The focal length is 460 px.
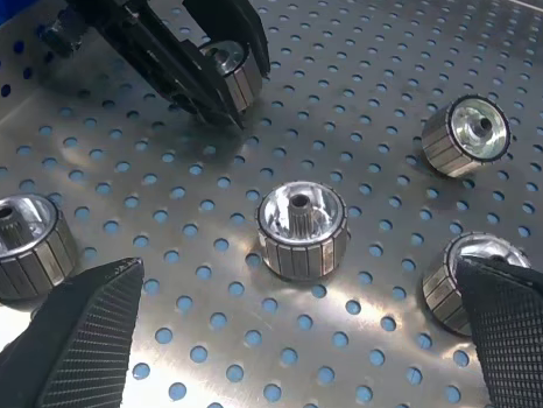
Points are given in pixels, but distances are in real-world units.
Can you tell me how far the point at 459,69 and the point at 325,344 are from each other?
0.705ft

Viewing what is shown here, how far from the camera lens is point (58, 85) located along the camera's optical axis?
9.64 inches

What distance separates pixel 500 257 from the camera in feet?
0.604

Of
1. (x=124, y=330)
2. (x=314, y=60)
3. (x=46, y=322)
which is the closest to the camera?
(x=46, y=322)

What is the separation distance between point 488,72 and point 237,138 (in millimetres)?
181

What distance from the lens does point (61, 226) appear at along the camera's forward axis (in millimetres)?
171

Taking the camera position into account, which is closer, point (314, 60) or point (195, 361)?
point (195, 361)

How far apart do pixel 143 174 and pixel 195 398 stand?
0.355 feet

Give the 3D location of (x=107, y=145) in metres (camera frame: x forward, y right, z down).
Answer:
(0.227, -0.082, -0.030)

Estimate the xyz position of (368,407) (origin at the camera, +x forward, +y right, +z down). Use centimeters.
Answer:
(16.9, 3.6, 7.5)

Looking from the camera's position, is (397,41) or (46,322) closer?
(46,322)

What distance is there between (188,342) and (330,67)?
0.194 metres

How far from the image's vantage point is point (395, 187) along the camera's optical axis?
23.8cm

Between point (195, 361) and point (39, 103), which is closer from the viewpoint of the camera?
point (195, 361)

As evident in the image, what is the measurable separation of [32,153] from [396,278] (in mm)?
182

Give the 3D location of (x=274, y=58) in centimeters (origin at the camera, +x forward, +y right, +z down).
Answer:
(28.6, 0.2, -9.0)

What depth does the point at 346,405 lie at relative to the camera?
16.8cm

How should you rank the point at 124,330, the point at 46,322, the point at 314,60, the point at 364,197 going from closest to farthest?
1. the point at 46,322
2. the point at 124,330
3. the point at 364,197
4. the point at 314,60

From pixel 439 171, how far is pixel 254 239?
110 millimetres

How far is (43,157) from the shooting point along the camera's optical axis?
8.57 inches

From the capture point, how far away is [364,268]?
0.673 ft

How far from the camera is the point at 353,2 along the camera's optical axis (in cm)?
33.6

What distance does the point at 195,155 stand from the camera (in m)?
0.231
